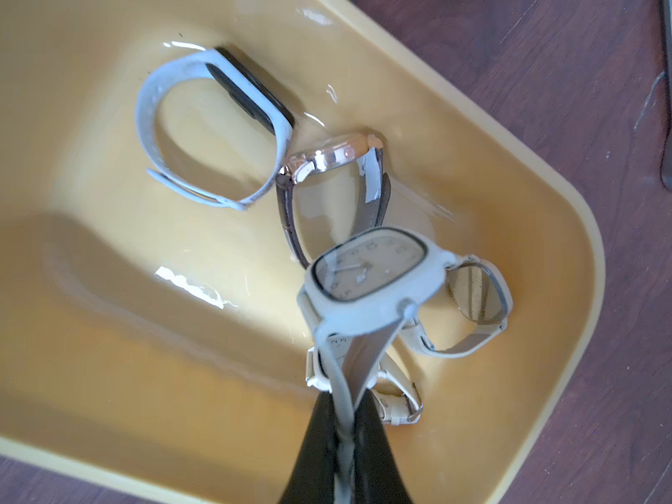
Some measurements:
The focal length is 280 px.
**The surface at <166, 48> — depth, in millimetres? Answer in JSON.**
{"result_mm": 130}

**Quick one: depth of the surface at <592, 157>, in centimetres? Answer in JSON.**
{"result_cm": 18.1}

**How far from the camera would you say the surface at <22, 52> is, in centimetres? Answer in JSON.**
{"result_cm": 12.3}

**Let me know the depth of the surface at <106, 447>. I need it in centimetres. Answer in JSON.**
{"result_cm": 11.0}

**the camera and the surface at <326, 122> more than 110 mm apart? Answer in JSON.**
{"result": true}

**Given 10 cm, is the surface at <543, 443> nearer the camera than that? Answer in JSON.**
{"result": false}

